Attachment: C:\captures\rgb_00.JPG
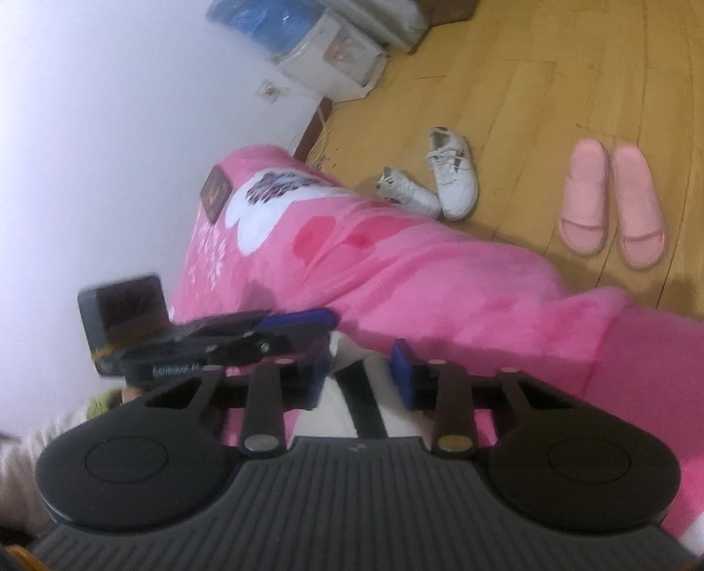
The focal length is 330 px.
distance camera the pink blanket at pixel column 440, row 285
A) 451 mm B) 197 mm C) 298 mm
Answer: B
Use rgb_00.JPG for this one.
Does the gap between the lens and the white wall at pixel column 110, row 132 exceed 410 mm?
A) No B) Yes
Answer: B
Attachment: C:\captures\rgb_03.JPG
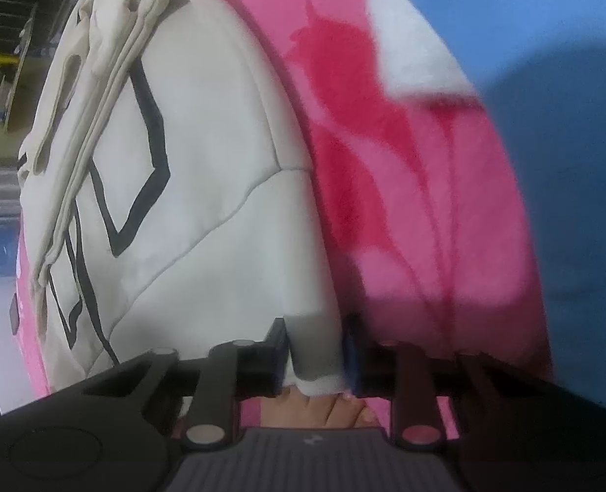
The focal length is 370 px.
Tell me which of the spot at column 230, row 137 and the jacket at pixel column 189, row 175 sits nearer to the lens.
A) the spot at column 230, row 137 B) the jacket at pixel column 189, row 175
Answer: A
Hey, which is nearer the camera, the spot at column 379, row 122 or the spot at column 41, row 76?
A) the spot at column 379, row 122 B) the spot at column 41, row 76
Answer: A
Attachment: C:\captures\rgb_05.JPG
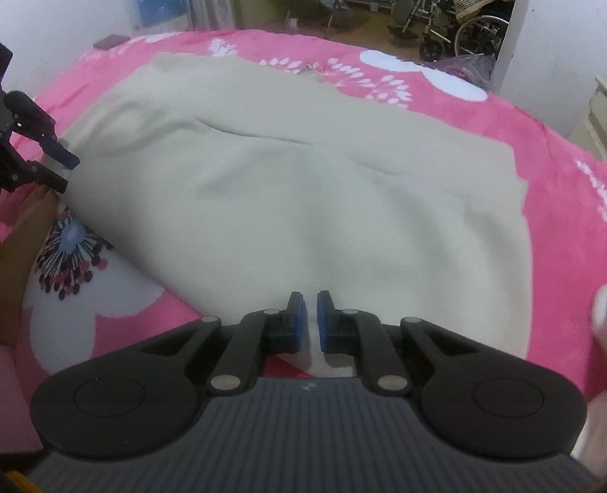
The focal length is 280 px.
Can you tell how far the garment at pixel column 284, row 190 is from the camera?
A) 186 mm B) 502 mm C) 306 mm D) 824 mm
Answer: A
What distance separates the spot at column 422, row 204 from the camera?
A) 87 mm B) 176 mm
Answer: B
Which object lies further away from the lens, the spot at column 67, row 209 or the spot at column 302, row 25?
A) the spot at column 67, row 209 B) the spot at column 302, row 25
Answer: B
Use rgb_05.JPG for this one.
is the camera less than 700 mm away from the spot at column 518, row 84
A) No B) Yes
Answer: A
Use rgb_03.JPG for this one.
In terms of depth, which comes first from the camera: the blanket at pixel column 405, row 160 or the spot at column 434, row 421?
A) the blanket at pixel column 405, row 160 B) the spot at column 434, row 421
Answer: B
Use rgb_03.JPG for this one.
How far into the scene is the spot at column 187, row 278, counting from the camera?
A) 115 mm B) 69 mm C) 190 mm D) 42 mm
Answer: C
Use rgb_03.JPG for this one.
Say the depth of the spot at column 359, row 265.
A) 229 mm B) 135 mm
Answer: B
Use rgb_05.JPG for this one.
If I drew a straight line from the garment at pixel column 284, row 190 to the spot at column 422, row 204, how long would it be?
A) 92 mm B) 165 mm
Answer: A
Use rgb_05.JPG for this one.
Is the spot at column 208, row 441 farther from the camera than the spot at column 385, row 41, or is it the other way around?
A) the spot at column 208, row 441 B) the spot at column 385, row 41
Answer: B
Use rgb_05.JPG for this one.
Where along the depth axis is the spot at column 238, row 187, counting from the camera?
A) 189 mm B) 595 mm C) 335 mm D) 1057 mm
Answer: A
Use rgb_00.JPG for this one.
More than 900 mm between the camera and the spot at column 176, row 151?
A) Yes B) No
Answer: A
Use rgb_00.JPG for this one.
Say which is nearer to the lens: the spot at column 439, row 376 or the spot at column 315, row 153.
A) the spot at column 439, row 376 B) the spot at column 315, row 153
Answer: A
